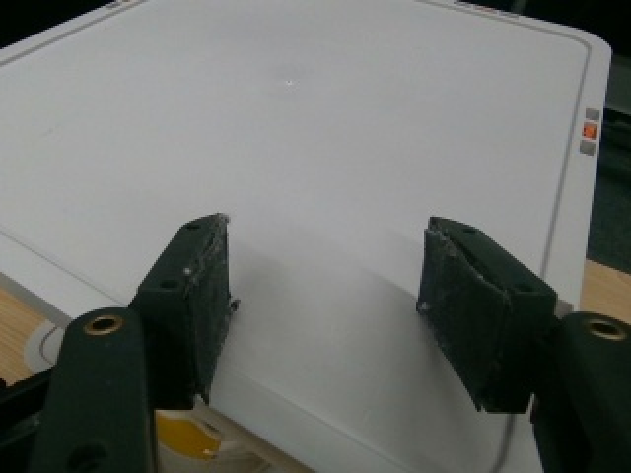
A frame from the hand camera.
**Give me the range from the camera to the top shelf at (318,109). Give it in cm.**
17.5 centimeters

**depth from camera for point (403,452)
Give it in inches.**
3.5 inches

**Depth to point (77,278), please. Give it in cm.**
10.7 centimeters

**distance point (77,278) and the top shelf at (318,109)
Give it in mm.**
112 millimeters

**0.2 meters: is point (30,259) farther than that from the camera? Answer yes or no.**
no

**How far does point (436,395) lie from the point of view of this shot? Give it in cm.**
9.8 centimeters

